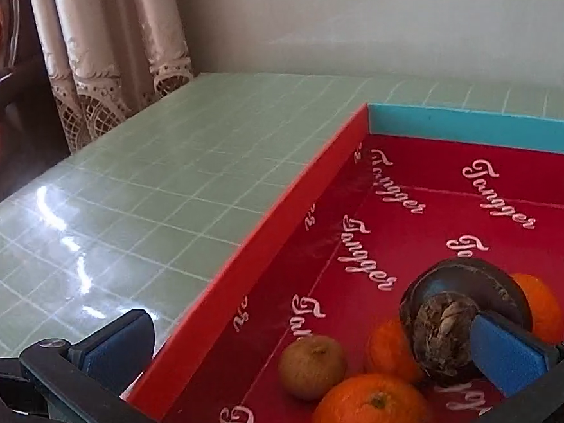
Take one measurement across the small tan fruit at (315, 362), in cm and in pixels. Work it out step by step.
Real size ≈ 2.9 cm
Opposite edges: (284, 390), (339, 342)
Size in the image = √((339 − 284)² + (390 − 342)²) = 73 px
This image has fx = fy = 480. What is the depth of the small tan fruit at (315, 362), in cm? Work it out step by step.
Depth = focal length × real size / size in the image = 480 × 2.9 / 73 = 19.1 cm
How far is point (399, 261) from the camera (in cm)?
25.4
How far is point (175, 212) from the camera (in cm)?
32.7
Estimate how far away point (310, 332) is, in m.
0.219
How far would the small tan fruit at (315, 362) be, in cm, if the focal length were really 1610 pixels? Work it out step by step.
Depth = focal length × real size / size in the image = 1610 × 2.9 / 73 = 64.0 cm
